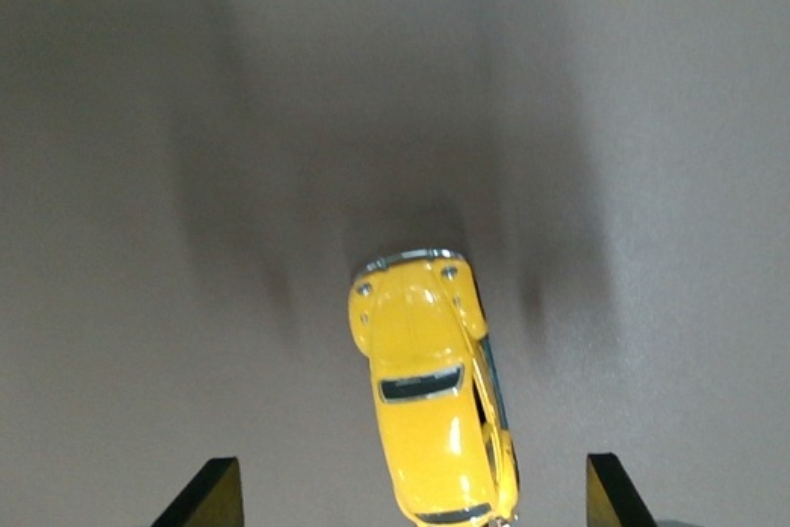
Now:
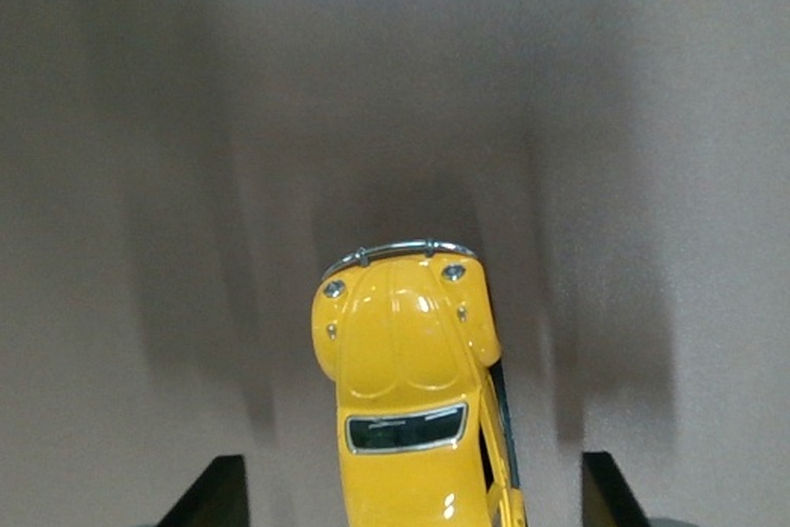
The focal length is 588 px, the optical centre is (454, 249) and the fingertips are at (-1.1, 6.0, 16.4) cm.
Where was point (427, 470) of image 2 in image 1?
[437, 413]
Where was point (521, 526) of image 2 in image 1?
[508, 454]
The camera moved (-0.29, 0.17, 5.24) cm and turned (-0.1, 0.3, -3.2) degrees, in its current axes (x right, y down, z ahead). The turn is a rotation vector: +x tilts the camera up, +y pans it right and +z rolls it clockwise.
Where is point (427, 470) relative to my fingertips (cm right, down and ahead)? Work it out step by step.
In image 1: (437, 413)
Lens distortion: small
With the camera's turn undone = (437, 413) rotated by (0.1, -0.3, 3.2) degrees = (425, 411)
Shift in y = 411 − 470 = -59 px
Pixels from centre = 411 − 249 = 162 px
Depth = (focal length × move down − pixels from centre × move ahead) ÷ shift = (588 × 0.17 − 162 × 5.24) ÷ (-59) = (99.96 − 848.88) ÷ (-59) = -748.92 ÷ (-59) = 12.7 cm
Right of the camera = (x − centre x) × depth ÷ focal length = (427 − 454) × 12.7 ÷ 588 = -0.6 cm
Down from the camera = (y − centre y) × depth ÷ focal length = (470 − 249) × 12.7 ÷ 588 = 4.8 cm
From the fingertips = (right, down, depth) − fingertips = (-0.6, 4.8, 12.7) − (-1.1, 6.0, 16.4) = (0.5, -1.2, -3.7) cm
If I closed now, would that point be between the fingertips? maybe
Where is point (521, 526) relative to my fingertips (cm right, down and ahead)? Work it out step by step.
In image 1: (508, 454)
Lens distortion: small
With the camera's turn undone = (508, 454) rotated by (0.1, -0.3, 3.2) degrees = (493, 455)
Shift in y = 455 − 526 = -71 px
Pixels from centre = 455 − 249 = 206 px
Depth = (focal length × move down − pixels from centre × move ahead) ÷ shift = (588 × 0.17 − 206 × 5.24) ÷ (-71) = (99.96 − 1079.44) ÷ (-71) = -979.48 ÷ (-71) = 13.8 cm
Right of the camera = (x − centre x) × depth ÷ focal length = (521 − 454) × 13.8 ÷ 588 = 1.6 cm
Down from the camera = (y − centre y) × depth ÷ focal length = (526 − 249) × 13.8 ÷ 588 = 6.5 cm
From the fingertips = (right, down, depth) − fingertips = (1.6, 6.5, 13.8) − (-1.1, 6.0, 16.4) = (2.7, 0.5, -2.6) cm
If I closed now, would that point be between the fingertips? maybe
